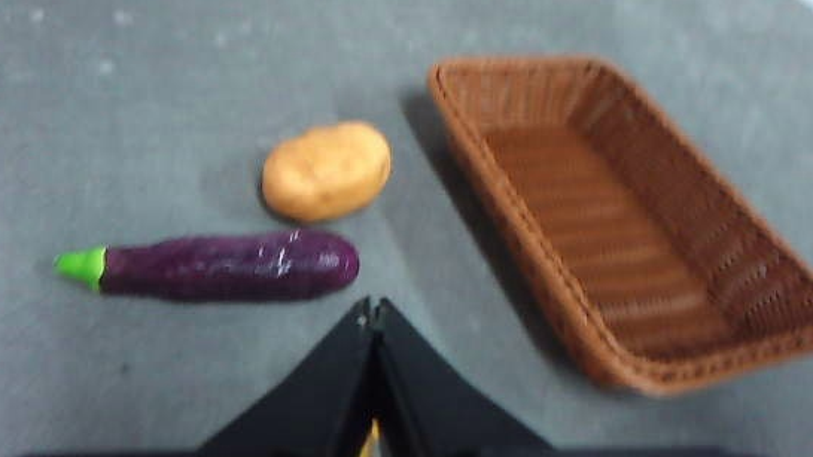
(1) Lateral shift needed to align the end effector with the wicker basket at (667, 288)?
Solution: Roughly 8.4 in right.
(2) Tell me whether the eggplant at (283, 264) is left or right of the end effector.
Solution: Should be left.
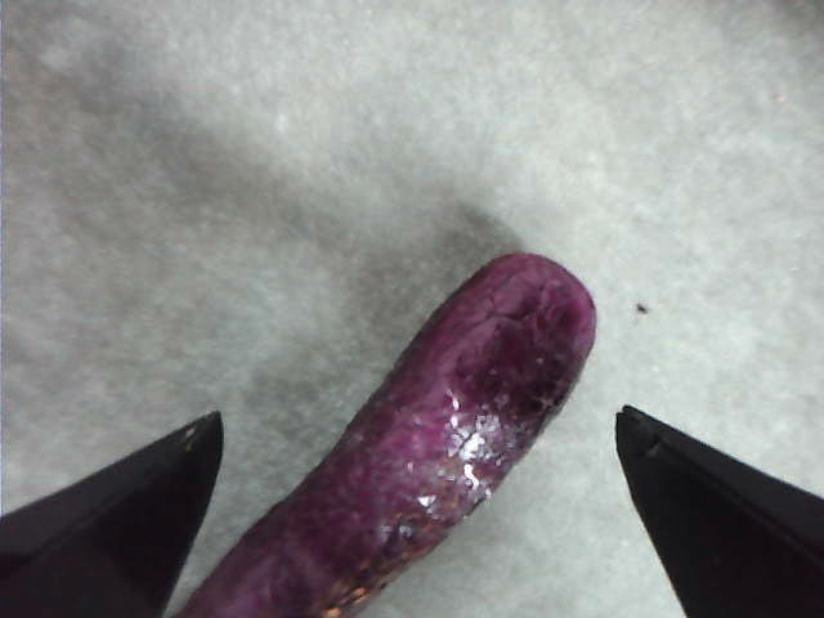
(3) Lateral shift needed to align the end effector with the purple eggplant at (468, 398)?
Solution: Roughly 0.4 in right.
